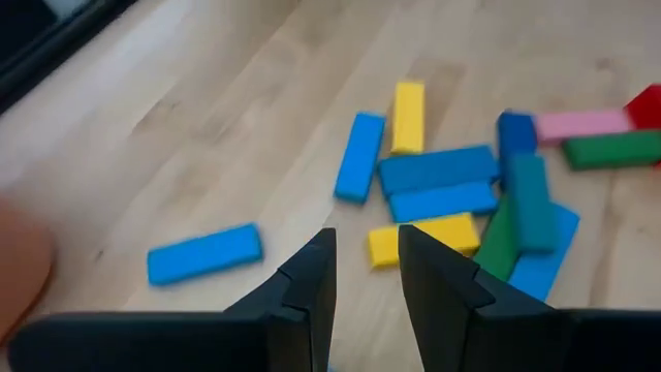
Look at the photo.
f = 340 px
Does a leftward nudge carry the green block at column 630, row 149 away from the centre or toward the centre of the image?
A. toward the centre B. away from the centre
A
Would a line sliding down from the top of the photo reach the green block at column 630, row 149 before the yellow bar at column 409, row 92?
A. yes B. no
B
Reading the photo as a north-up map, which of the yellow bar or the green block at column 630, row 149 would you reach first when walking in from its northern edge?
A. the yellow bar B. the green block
A
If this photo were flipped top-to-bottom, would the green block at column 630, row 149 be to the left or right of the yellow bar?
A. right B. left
A
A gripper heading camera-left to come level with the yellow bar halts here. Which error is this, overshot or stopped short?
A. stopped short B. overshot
B
